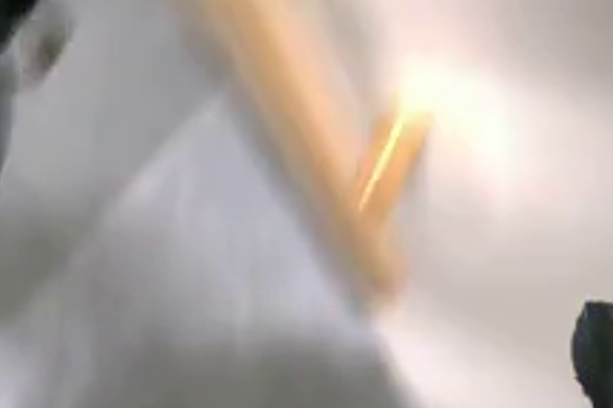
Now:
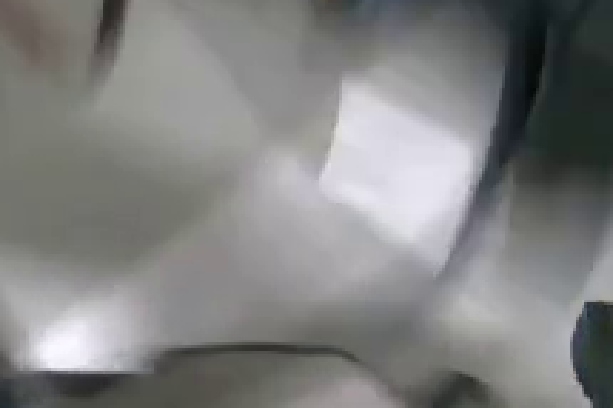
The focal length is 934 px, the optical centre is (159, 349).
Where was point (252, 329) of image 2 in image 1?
[131, 392]
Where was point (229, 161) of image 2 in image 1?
[81, 219]
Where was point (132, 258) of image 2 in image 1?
[7, 330]
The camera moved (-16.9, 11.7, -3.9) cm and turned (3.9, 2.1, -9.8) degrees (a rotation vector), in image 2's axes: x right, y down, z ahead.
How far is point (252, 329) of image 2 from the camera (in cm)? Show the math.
Same point in image 1: (131, 392)
Lens distortion: small
Corrected for the turn = (131, 392) rotated by (-3.9, -2.1, 9.8) degrees = (84, 447)
Parallax in x = 84 - 252 = -168 px
Pixels from centre = 84 - 159 = -75 px
Depth = (focal length * move right - pixels from centre * move ahead) / parallax = (934 * (-16.9) - (-75) * (-3.9)) / (-168) = (-15784.6 - 292.5) / (-168) = -16077.1 / (-168) = 95.7 cm
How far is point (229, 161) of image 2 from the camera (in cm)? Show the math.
Same point in image 1: (81, 219)
Lens distortion: small
Corrected for the turn = (81, 219) rotated by (-3.9, -2.1, 9.8) degrees = (65, 268)
Parallax in x = 65 - 229 = -164 px
Pixels from centre = 65 - 159 = -94 px
Depth = (focal length * move right - pixels from centre * move ahead) / parallax = (934 * (-16.9) - (-94) * (-3.9)) / (-164) = (-15784.6 - 366.6) / (-164) = -16151.2 / (-164) = 98.5 cm
